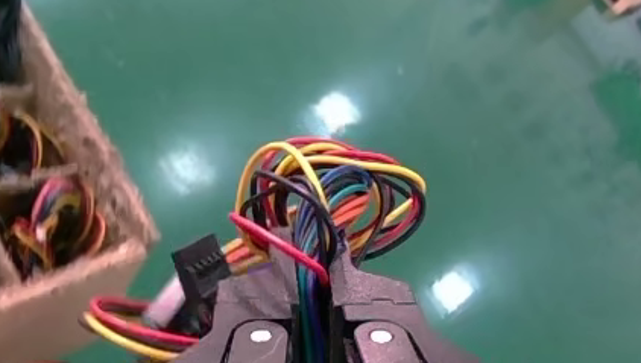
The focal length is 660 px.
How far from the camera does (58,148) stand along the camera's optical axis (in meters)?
0.496

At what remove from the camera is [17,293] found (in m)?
0.391

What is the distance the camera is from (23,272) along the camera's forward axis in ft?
1.399

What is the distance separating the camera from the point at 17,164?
1.609ft

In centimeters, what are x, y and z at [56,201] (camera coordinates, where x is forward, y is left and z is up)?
(43.4, 17.8, -1.3)

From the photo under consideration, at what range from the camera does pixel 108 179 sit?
1.592ft

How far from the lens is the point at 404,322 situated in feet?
0.389

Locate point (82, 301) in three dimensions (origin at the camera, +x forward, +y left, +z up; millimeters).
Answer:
(445, 167, -84)

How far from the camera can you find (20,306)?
390mm

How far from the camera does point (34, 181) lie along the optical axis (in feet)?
1.520

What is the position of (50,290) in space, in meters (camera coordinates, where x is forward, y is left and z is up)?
(0.405, 0.172, -0.070)

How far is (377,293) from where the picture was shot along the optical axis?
0.129 metres
